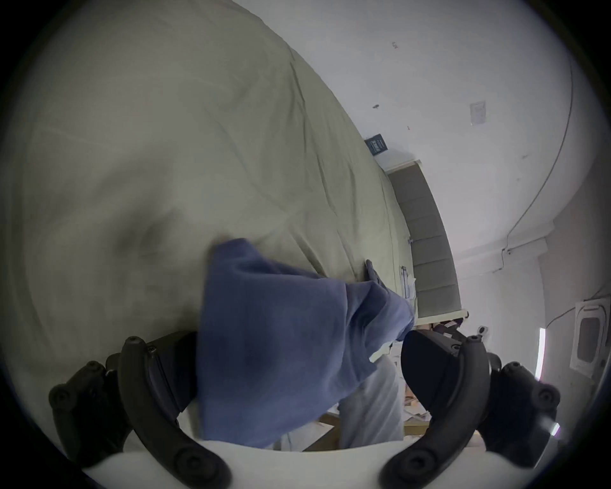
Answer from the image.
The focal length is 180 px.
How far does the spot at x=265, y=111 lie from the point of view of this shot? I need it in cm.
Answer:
About 17.9 centimetres
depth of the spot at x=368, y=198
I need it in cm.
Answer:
About 50.4 centimetres
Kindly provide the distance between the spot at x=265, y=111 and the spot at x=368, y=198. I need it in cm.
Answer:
About 40.1 centimetres
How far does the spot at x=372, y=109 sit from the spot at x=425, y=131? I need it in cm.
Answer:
About 46.2 centimetres
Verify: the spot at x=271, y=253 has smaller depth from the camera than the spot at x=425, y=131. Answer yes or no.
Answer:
Yes
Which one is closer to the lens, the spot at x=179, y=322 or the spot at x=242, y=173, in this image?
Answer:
The spot at x=179, y=322
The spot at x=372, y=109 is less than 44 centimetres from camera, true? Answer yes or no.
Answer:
No
